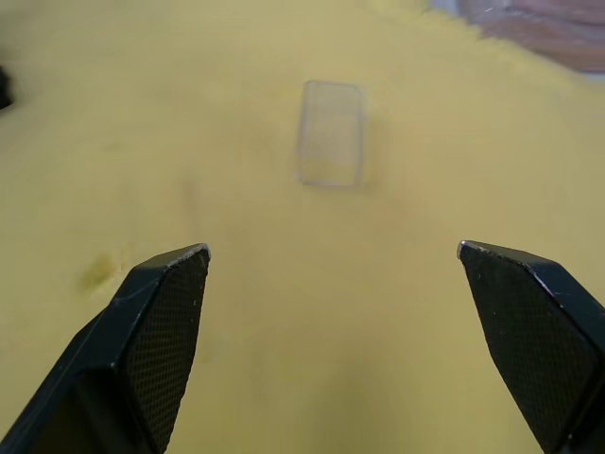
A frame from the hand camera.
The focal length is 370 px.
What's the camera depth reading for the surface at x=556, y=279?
Around 6.9 cm

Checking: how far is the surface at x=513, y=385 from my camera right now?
Around 7.8 cm

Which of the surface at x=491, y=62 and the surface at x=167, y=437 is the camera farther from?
The surface at x=491, y=62

